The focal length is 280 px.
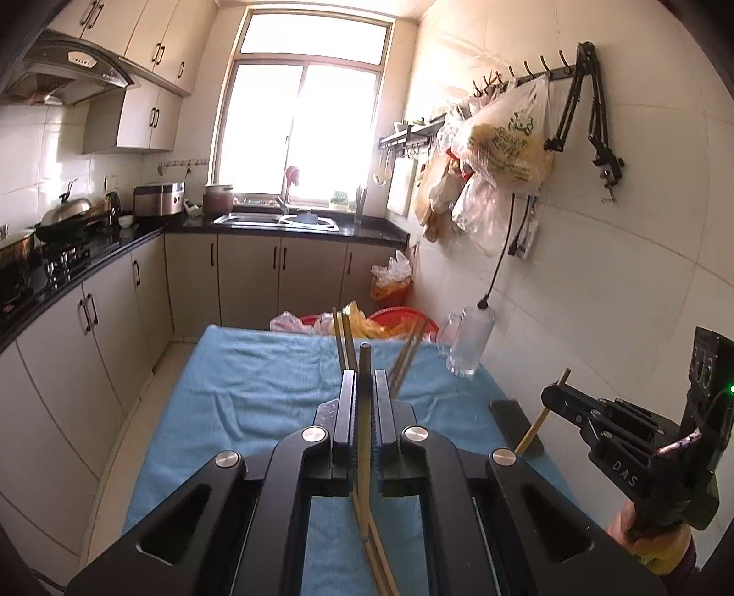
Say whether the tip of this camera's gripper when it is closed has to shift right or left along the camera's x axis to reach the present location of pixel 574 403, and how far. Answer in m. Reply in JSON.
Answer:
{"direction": "right", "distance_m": 0.148}

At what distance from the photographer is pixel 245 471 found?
0.061m

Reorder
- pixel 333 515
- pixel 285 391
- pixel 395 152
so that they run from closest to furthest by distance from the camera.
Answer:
pixel 333 515
pixel 285 391
pixel 395 152

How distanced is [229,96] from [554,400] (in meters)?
2.404

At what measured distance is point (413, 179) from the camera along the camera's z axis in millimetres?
1519

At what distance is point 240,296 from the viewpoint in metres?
1.561

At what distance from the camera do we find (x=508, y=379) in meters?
0.737

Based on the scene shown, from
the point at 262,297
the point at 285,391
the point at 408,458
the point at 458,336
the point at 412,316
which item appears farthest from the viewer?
the point at 262,297

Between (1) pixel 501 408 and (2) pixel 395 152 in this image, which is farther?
(2) pixel 395 152

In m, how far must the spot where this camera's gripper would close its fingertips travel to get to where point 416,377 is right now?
0.515

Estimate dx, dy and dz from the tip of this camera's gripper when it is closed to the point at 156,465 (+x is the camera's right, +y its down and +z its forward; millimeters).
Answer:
(-305, 200, 147)

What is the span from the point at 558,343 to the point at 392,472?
68.8cm

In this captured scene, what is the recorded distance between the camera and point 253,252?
4.790 ft

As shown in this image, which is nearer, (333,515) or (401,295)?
(333,515)

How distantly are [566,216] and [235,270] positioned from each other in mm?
1555

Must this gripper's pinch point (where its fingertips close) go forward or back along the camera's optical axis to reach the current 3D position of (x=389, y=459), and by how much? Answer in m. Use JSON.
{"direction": "back", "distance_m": 0.060}

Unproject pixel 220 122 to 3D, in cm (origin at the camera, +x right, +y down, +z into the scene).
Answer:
(-106.8, -135.4, 155.5)

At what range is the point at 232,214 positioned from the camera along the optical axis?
1692 mm

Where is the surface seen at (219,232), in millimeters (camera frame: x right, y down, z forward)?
(-804, -404, 1370)

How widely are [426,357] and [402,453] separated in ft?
2.131

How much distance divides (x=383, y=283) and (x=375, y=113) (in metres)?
1.304

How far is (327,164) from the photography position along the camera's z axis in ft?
6.219

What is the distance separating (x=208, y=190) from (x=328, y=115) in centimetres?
100.8

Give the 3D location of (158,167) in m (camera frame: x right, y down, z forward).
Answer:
(-1.563, -1.045, 1.508)

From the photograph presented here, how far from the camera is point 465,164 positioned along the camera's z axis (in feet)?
2.581

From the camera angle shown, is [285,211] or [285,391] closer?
[285,391]

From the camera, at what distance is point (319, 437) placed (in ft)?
0.244
